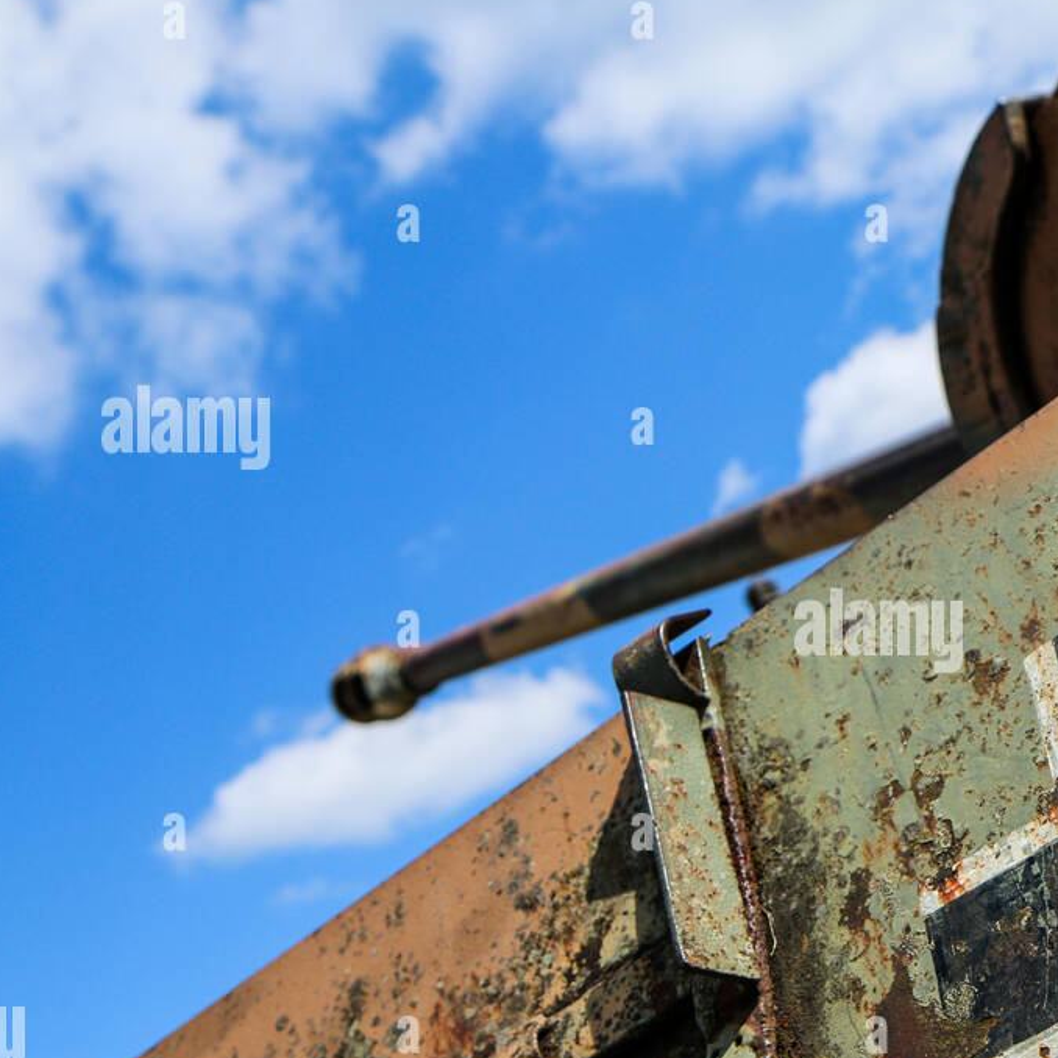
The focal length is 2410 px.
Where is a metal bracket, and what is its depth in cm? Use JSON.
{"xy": [684, 802], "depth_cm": 118.0}
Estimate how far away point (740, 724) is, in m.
1.217
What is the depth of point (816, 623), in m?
1.192
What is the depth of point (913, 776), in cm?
111.3
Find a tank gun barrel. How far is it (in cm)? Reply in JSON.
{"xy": [657, 576], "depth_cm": 222.0}
